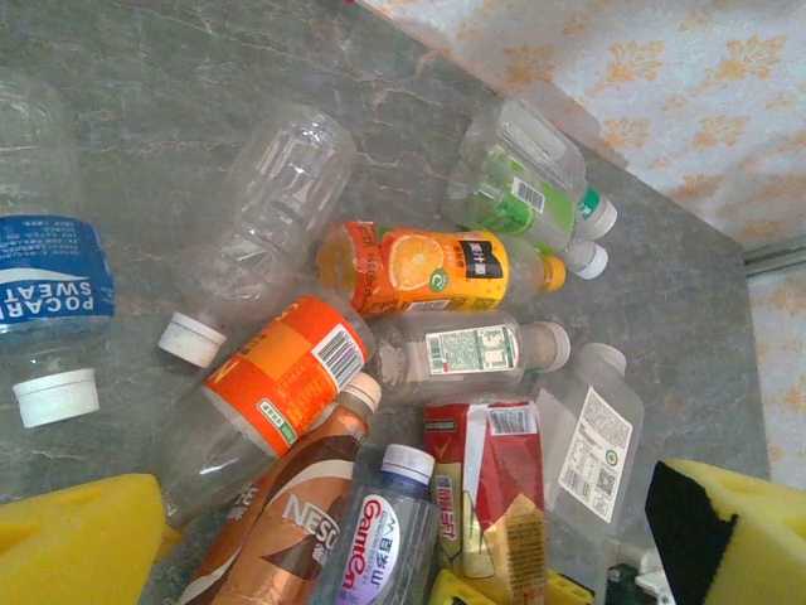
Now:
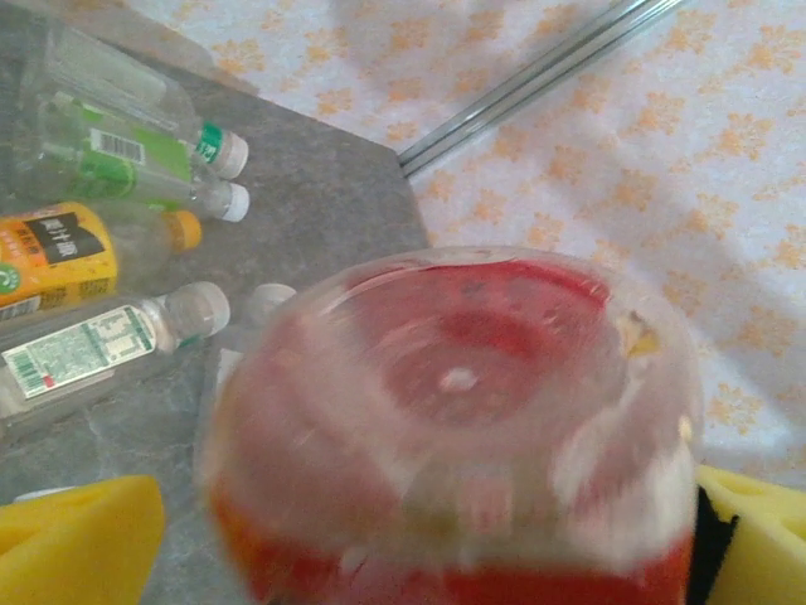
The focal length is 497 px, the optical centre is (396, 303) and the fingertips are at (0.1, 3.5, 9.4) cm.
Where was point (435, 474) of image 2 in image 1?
out of view
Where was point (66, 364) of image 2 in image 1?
[458, 358]
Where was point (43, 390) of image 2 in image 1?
[441, 372]
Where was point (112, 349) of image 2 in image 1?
[488, 358]
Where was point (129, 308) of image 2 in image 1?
[505, 328]
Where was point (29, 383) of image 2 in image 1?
[434, 364]
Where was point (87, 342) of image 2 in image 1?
[474, 345]
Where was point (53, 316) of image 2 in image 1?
[457, 318]
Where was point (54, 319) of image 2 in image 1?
[458, 320]
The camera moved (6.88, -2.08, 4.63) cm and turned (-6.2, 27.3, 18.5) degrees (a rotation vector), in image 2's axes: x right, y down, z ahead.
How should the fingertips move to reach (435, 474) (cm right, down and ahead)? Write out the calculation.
Same point in image 1: out of view, so can't triangulate
Estimated depth ≈ 7.1 cm
Right of the camera = (x - centre x) * depth / focal length = (435 - 396) * 7.1 / 497 = 0.6 cm
Down from the camera = (y - centre y) * depth / focal length = (474 - 303) * 7.1 / 497 = 2.4 cm
Offset = (right, down, depth) - fingertips = (0.6, 2.4, 7.1) - (0.1, 3.5, 9.4) = (0.5, -1.1, -2.3) cm
Between the fingers? no
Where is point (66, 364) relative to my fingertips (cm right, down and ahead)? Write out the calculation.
Same point in image 1: (458, 358)
Lens distortion: small
Corrected for the turn = (458, 358) rotated by (6.2, -27.3, -18.5) degrees = (224, 322)
Disparity in x = 224 - 66 = 158 px
Pixels from centre = 224 - 396 = -172 px
Depth = (focal length * move right - pixels from centre * move ahead) / disparity = (497 * 6.88 - (-172) * 4.63) / 158 = (3419.36 - (-796.36)) / 158 = 4215.72 / 158 = 26.7 cm
Right of the camera ≈ -18.0 cm
Down from the camera ≈ 3.3 cm
Offset = (right, down, depth) - fingertips = (-18.0, 3.3, 26.7) - (0.1, 3.5, 9.4) = (-18.1, -0.2, 17.3) cm
Between the fingers? no
